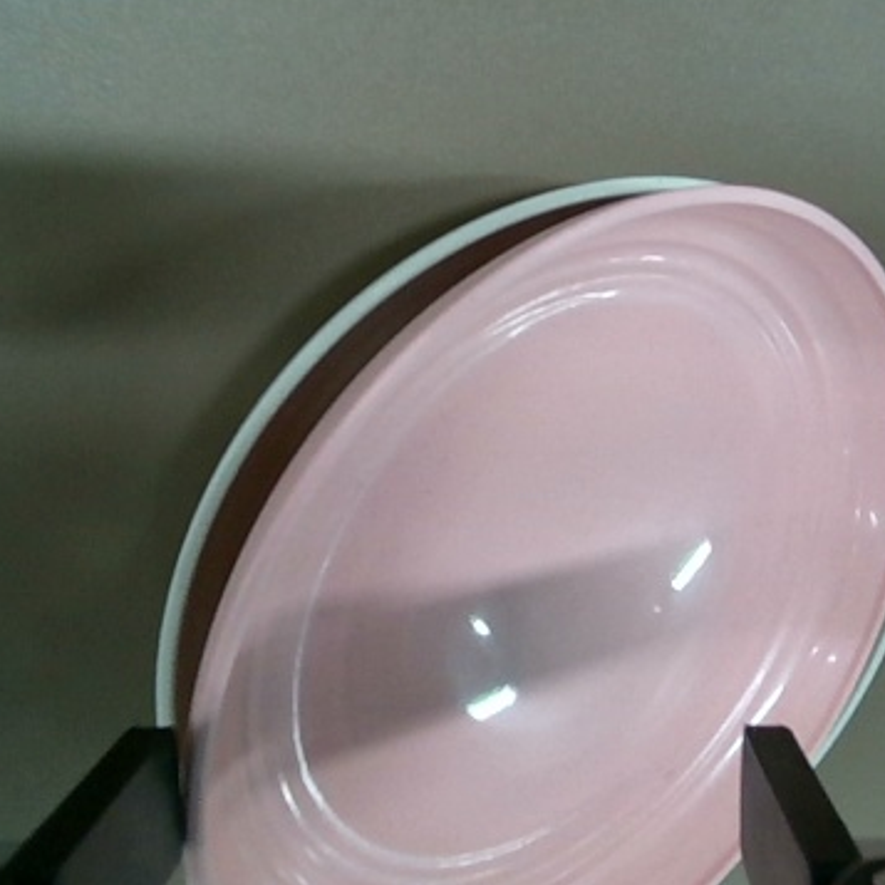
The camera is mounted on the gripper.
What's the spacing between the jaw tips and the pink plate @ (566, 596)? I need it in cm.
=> 5.8 cm
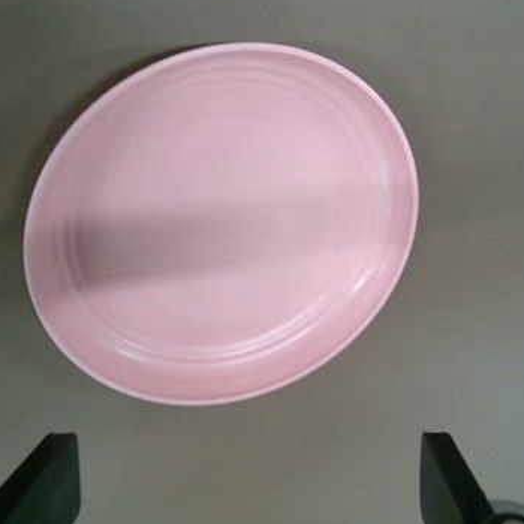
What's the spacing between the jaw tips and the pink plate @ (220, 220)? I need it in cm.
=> 15.4 cm
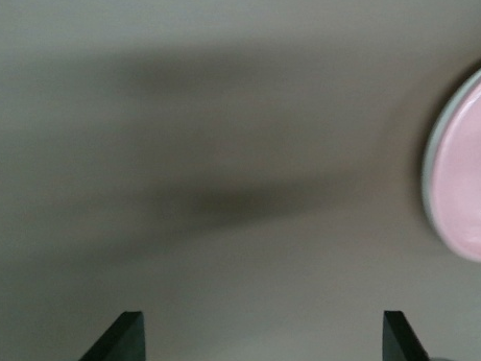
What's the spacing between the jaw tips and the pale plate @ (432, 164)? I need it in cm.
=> 21.4 cm
